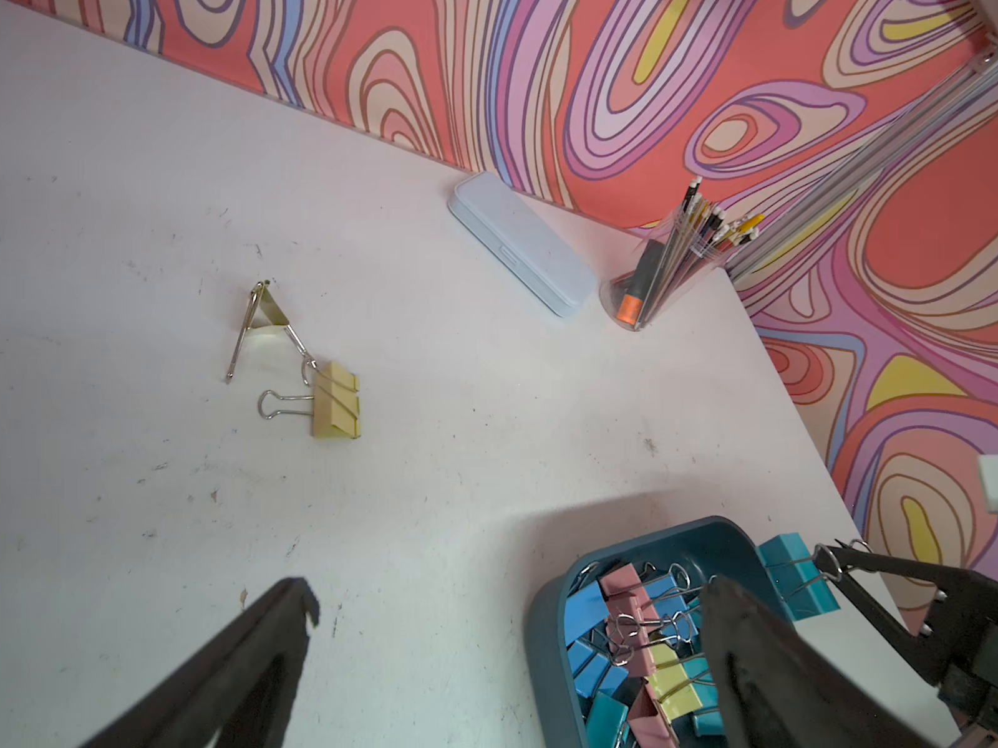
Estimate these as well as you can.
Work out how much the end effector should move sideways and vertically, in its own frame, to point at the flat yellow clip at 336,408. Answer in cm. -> Left: 12.5 cm, down: 8.1 cm.
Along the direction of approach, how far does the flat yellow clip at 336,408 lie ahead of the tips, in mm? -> Roughly 208 mm.
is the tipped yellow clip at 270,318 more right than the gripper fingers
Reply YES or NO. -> NO.
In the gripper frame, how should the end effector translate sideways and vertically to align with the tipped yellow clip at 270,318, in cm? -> Left: 18.0 cm, down: 2.7 cm.
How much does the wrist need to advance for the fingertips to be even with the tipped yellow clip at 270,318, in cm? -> Roughly 24.4 cm.
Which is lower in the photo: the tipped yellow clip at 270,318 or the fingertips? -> The fingertips.
